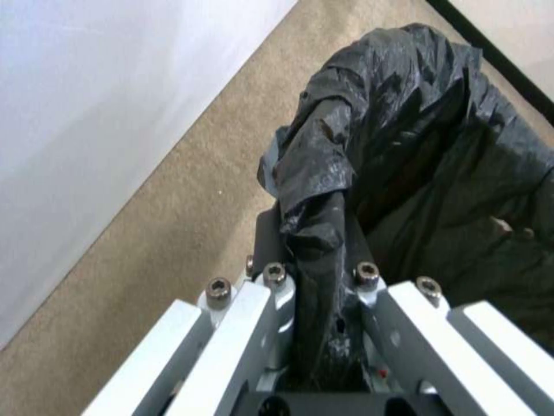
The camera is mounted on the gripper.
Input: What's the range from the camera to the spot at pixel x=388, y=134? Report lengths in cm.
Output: 15.5 centimeters
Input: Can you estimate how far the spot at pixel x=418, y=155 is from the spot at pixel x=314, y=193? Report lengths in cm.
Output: 10.8 centimeters
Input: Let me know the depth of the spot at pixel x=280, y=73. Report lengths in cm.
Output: 65.1 centimeters
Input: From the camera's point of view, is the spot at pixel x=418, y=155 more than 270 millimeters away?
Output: no
